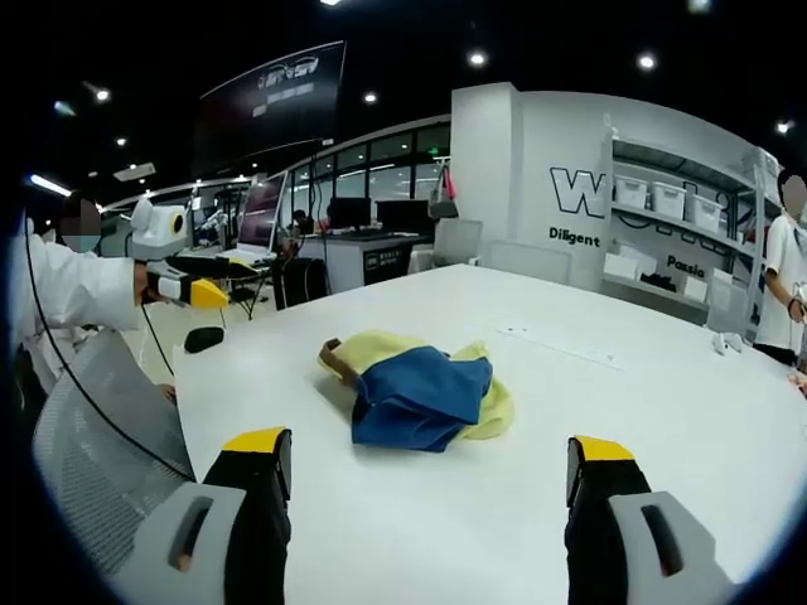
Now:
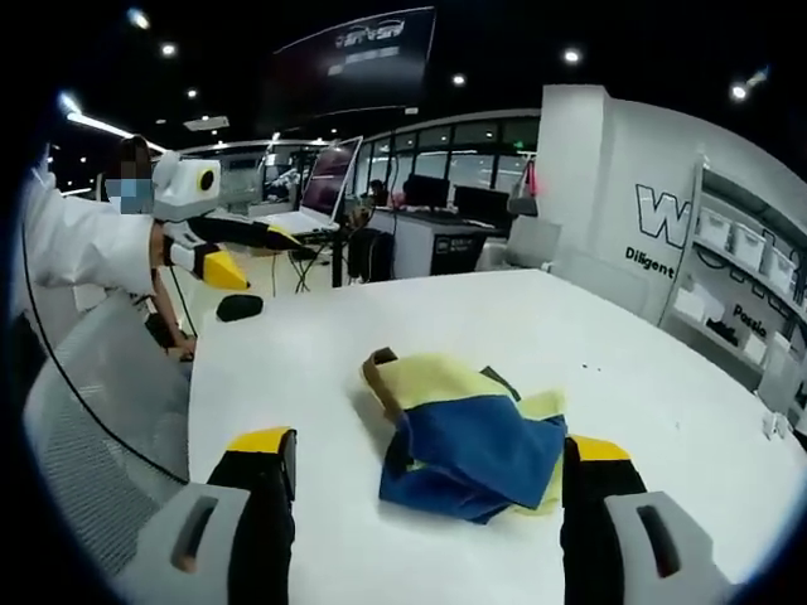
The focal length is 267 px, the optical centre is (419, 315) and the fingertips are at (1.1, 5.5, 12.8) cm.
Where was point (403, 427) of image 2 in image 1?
[360, 386]
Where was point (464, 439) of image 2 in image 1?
[406, 378]
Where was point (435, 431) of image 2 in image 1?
[384, 379]
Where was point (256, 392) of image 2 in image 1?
[236, 399]
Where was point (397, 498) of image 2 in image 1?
[366, 437]
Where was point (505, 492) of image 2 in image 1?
[447, 411]
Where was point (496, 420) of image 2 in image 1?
[427, 362]
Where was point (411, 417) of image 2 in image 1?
[365, 378]
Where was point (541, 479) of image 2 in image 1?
[474, 397]
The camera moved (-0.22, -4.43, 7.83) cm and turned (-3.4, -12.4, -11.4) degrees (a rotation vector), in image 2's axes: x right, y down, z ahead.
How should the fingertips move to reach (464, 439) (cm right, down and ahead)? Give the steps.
Match in image 1: (406, 378)
Lens distortion: too large to triangulate
Depth by eye: about 18.2 cm
Right of the camera: about 3.4 cm
Down from the camera: about 9.3 cm
Offset = (right, down, depth) - fingertips = (3.4, 9.3, 18.2) - (1.1, 5.5, 12.8) = (2.3, 3.8, 5.4) cm
Between the fingers? no
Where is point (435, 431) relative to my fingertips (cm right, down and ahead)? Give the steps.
Match in image 1: (384, 379)
Lens distortion: too large to triangulate
Depth by eye: about 19.3 cm
Right of the camera: about 1.3 cm
Down from the camera: about 9.1 cm
Offset = (right, down, depth) - fingertips = (1.3, 9.1, 19.3) - (1.1, 5.5, 12.8) = (0.2, 3.6, 6.5) cm
Between the fingers? no
